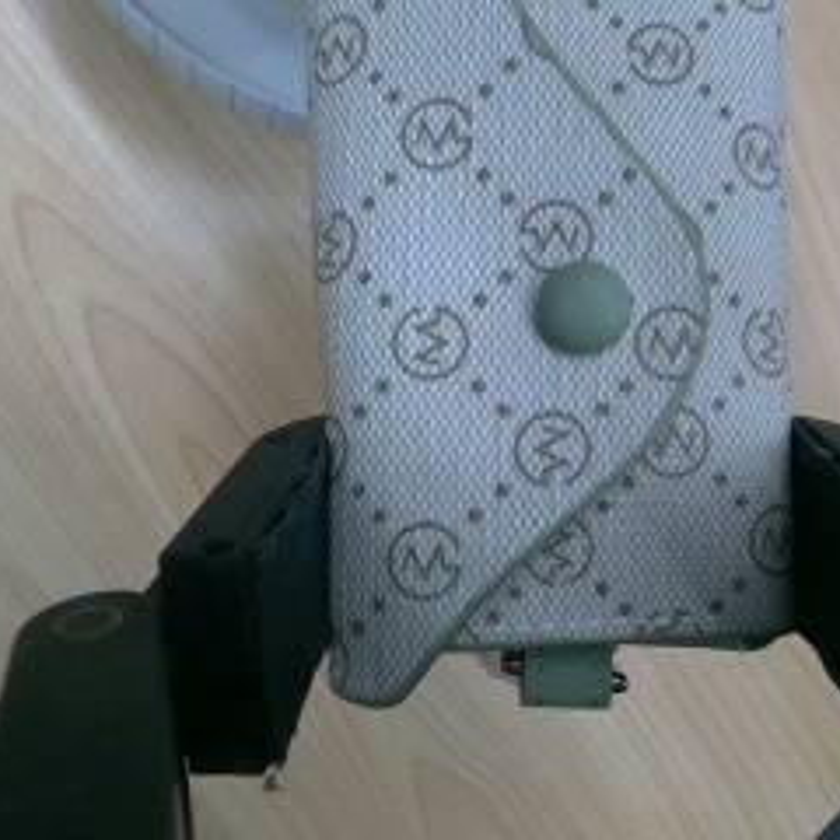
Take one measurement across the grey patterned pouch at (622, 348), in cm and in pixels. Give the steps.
Real size ≈ 5.1 cm
Edge pixels: (327, 354), (782, 345)
Size in the image = √((782 − 327)² + (354 − 345)²) = 455 px
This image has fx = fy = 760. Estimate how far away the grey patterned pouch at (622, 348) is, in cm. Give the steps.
Depth = focal length × real size ÷ size in the image = 760 × 5.1 ÷ 455 = 8.5 cm
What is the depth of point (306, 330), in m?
0.200
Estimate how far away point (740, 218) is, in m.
0.085
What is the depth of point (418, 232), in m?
0.081
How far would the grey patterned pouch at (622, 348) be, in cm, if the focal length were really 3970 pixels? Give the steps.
Depth = focal length × real size ÷ size in the image = 3970 × 5.1 ÷ 455 = 44.5 cm
